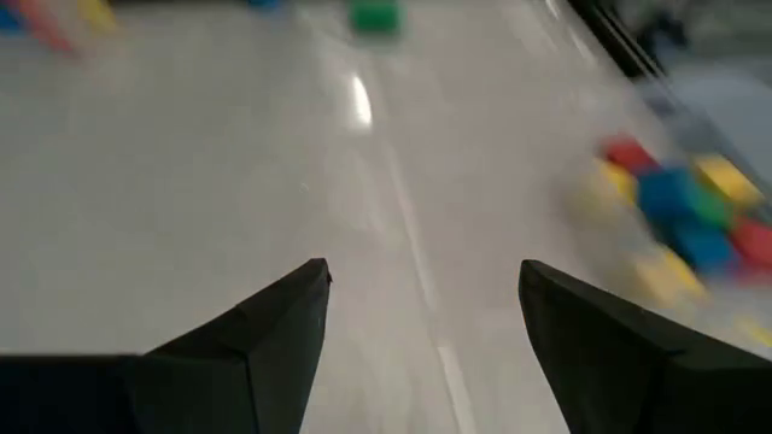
1. Suppose an object were set at the exact midpoint of the yellow cube at (719, 172) and the green block at (368, 19). Would it show up right of the yellow cube at (719, 172) in the image?
No
2. If I tell a helper to swap the blue block at (701, 242) with the green block at (368, 19), in which direction would they carry the green block at (368, 19) across the image, right or left?
Right
3. Would a rule saying the gripper must be to the left of the yellow cube at (719, 172), in the camera's view, be satisfied?
Yes
4. If the camera faces along -z, as in OpenGL, which would have the larger z coordinate, the green block at (368, 19) or the blue block at (701, 242)?
The blue block
